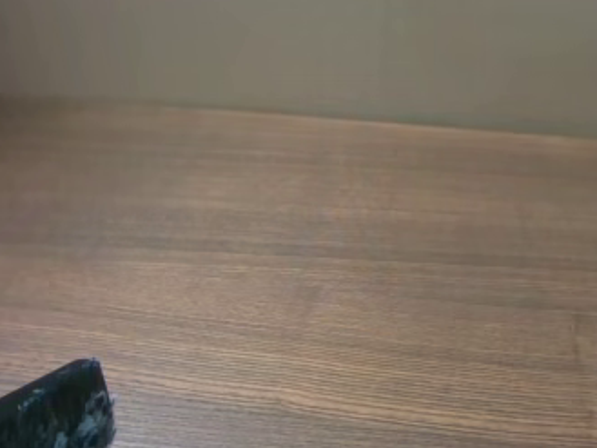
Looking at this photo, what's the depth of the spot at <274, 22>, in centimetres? About 60.7 cm from the camera.
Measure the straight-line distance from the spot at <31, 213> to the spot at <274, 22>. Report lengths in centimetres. Looks like 28.9 cm.
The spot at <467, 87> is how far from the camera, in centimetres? About 58.8 cm from the camera.
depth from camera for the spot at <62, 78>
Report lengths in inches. Roughly 27.8 in.
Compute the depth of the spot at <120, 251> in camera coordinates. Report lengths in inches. Approximately 17.5 in.
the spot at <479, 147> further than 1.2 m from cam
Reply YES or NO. NO
